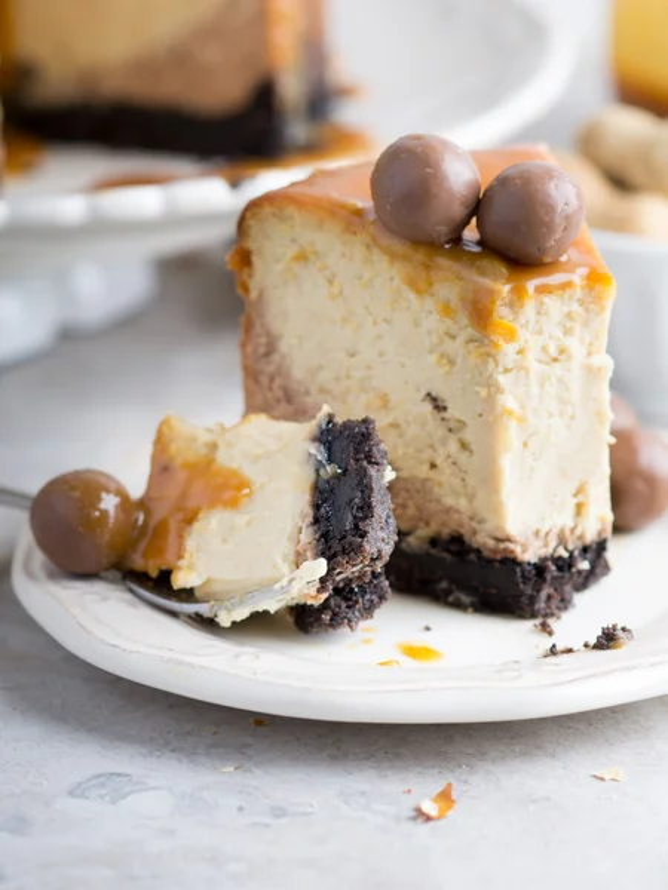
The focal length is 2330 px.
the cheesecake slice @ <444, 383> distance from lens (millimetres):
417
